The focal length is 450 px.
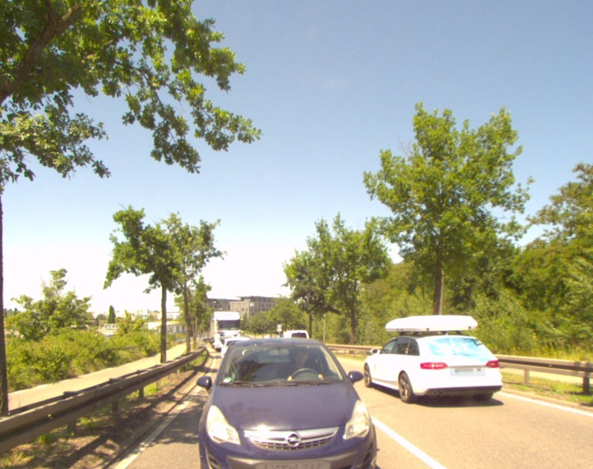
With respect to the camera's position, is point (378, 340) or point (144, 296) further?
point (378, 340)

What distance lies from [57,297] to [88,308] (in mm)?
1946

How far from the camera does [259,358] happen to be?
16.6 feet

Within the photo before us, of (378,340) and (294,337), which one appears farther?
(378,340)

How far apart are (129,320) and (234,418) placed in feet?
142

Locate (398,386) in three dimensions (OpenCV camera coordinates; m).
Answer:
(2.16, 3.23, 9.21)

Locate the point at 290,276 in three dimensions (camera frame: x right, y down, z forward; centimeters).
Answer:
(-73, 400, 4182)

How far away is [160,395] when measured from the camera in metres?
10.6

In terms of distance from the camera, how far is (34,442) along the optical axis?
13.5ft

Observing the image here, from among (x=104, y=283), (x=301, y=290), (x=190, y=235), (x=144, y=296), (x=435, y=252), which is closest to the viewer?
(x=104, y=283)

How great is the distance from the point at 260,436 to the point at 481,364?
508 cm

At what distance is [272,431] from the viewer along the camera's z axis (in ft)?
11.5

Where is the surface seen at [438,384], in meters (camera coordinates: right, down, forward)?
(2.39, 2.53, 7.36)

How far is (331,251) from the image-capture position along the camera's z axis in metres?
28.4

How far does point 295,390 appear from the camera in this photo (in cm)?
541

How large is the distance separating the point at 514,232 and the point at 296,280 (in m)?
27.7

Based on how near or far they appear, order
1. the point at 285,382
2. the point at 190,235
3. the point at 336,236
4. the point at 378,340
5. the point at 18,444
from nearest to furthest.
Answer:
the point at 18,444 < the point at 285,382 < the point at 190,235 < the point at 336,236 < the point at 378,340

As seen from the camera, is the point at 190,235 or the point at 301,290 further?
the point at 301,290

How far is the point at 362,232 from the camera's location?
106 ft

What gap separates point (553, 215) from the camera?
84.7ft

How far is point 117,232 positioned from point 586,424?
16109 millimetres

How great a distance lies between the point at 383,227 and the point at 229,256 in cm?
1504

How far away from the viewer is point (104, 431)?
6.47 metres
